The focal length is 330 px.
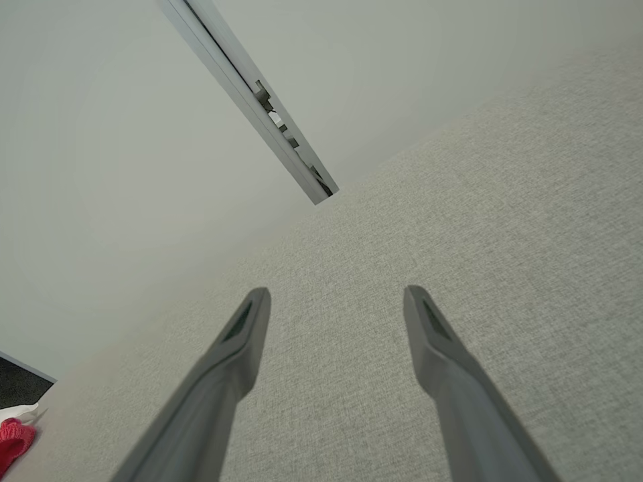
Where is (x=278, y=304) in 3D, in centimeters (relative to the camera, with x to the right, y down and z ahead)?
(-3.8, 5.6, 29.0)

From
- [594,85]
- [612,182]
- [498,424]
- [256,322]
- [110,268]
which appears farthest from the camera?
[110,268]

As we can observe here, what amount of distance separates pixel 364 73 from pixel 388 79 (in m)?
0.05

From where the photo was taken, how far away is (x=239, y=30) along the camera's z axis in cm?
58.0

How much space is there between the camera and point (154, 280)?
81.7cm

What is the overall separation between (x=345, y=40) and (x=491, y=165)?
438mm

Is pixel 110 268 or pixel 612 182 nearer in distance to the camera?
pixel 612 182

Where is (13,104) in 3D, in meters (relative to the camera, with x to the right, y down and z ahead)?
(-0.554, -0.245, 0.608)

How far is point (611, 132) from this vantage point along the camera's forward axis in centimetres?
22.3

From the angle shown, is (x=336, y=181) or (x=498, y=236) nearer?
(x=498, y=236)

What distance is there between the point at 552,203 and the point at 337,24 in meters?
0.52

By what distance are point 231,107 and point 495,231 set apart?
1.844 feet

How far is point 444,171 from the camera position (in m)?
0.30

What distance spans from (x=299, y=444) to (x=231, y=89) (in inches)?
23.86

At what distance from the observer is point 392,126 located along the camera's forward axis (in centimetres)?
66.9

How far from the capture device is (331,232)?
340 mm

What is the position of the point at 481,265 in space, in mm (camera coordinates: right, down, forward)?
(98, 15, 200)

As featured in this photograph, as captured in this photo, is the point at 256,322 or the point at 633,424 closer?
the point at 256,322

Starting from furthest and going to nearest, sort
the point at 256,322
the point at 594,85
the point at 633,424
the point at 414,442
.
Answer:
the point at 594,85, the point at 414,442, the point at 633,424, the point at 256,322

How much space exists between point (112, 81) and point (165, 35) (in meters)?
0.13

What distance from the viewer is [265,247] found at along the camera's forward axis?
1.345 feet

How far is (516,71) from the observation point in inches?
24.21

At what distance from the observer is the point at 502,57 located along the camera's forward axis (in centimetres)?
60.6
